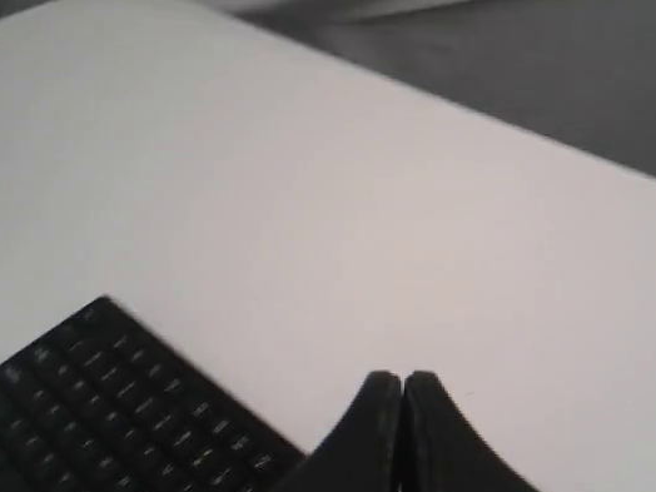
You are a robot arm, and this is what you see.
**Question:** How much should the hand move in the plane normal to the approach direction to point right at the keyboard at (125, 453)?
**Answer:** 15.8 cm left and 15.4 cm down

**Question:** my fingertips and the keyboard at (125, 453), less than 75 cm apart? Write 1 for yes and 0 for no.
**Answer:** 1

